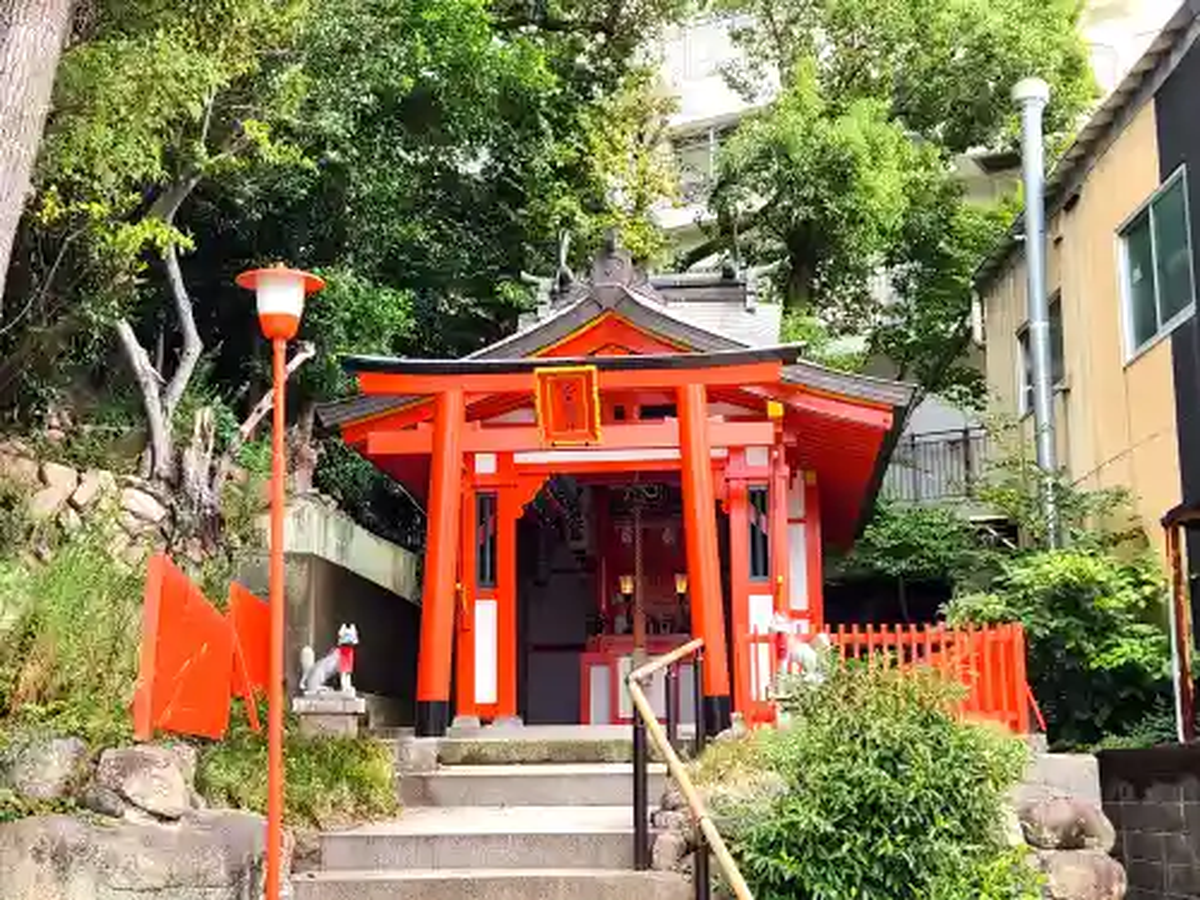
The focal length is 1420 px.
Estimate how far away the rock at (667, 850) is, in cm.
824.2
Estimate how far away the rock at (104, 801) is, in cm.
775.4
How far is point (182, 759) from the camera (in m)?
8.238
